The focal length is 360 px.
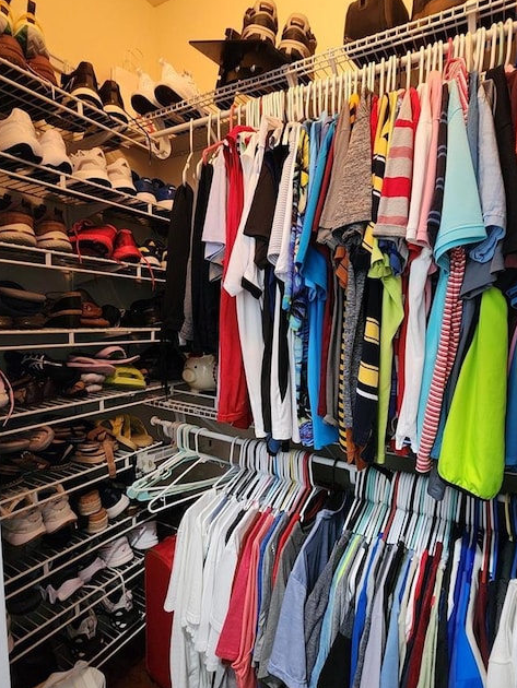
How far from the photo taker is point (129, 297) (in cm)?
161

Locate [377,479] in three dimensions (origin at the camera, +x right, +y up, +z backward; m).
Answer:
(0.32, -0.36, -0.91)

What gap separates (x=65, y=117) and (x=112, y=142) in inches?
9.4

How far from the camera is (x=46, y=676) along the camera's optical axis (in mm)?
1061

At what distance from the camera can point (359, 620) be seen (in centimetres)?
71

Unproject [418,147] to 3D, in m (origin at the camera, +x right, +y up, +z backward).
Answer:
(0.31, 0.38, -0.70)

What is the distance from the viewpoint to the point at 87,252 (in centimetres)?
121

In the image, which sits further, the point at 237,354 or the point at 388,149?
the point at 237,354

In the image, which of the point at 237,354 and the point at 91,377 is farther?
the point at 91,377

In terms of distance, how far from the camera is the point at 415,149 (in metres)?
0.70

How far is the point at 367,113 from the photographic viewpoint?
0.77 meters

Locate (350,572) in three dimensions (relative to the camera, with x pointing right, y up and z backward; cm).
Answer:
(21, -51, -76)

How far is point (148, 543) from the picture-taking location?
1341mm

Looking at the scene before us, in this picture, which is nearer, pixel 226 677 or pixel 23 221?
pixel 226 677

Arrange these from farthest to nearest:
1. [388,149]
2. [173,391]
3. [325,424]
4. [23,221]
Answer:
[173,391]
[23,221]
[325,424]
[388,149]

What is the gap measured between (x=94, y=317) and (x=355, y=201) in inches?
35.7

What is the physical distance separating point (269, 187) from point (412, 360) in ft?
1.74

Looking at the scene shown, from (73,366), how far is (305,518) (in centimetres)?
88

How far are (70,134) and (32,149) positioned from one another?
18.5 inches

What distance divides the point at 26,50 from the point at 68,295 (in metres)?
0.69

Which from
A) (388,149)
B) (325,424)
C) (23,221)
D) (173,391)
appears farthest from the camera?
(173,391)

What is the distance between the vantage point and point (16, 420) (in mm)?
1168

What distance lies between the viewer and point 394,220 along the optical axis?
25.9 inches
